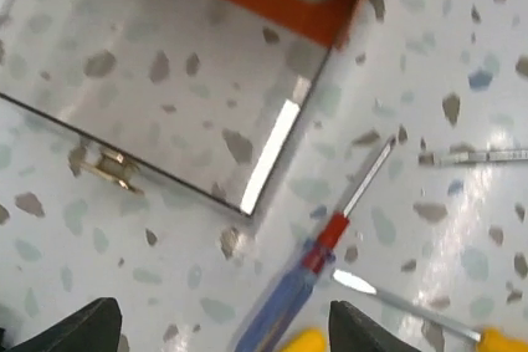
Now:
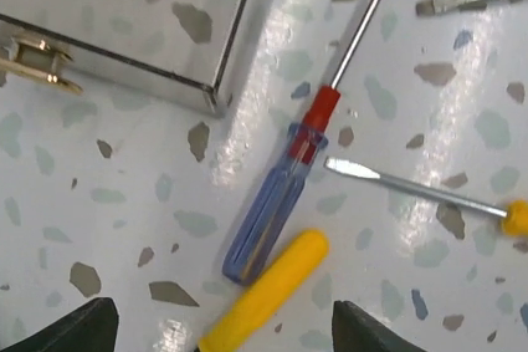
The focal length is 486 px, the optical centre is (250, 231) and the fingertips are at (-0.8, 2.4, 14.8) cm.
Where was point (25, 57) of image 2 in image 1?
[104, 164]
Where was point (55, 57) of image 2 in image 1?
[127, 168]
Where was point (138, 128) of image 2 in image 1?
[180, 224]
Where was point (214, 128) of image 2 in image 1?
[243, 233]
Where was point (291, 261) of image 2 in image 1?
out of view
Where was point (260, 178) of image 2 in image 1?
[275, 279]
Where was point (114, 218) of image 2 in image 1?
[150, 296]
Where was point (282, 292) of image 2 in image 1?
out of view
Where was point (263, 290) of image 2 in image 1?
out of view
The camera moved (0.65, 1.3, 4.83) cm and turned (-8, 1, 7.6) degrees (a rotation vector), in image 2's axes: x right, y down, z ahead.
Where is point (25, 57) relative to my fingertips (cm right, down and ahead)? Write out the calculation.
In image 1: (104, 164)
Lens distortion: small
Corrected for the turn = (104, 164) rotated by (8, -1, -7.6) degrees = (78, 114)
Shift in y = 114 - 57 = 57 px
Pixels from centre = 114 - 231 = -117 px
Depth = (focal length * move down - pixels from centre * move ahead) / shift = (486 * 1.3 - (-117) * 4.83) / 57 = (631.8 - (-565.11)) / 57 = 1196.91 / 57 = 21.0 cm
Right of the camera = (x - centre x) * depth / focal length = (25 - 250) * 21.0 / 486 = -9.7 cm
Down from the camera = (y - centre y) * depth / focal length = (57 - 231) * 21.0 / 486 = -7.5 cm
Offset = (right, down, depth) - fingertips = (-9.7, -7.5, 21.0) - (-0.8, 2.4, 14.8) = (-8.9, -9.9, 6.2) cm
Is that point where the fingertips would close? no
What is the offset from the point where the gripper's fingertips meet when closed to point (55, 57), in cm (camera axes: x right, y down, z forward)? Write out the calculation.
In image 1: (127, 168)
Lens distortion: small
Corrected for the turn = (127, 168) rotated by (8, -1, -7.6) degrees = (103, 115)
Shift in y = 115 - 57 = 58 px
Pixels from centre = 115 - 231 = -116 px
Depth = (focal length * move down - pixels from centre * move ahead) / shift = (486 * 1.3 - (-116) * 4.83) / 58 = (631.8 - (-560.28)) / 58 = 1192.08 / 58 = 20.6 cm
Right of the camera = (x - centre x) * depth / focal length = (55 - 250) * 20.6 / 486 = -8.3 cm
Down from the camera = (y - centre y) * depth / focal length = (57 - 231) * 20.6 / 486 = -7.4 cm
Offset = (right, down, depth) - fingertips = (-8.3, -7.4, 20.6) - (-0.8, 2.4, 14.8) = (-7.5, -9.8, 5.8) cm
Is that point where the fingertips would close? no
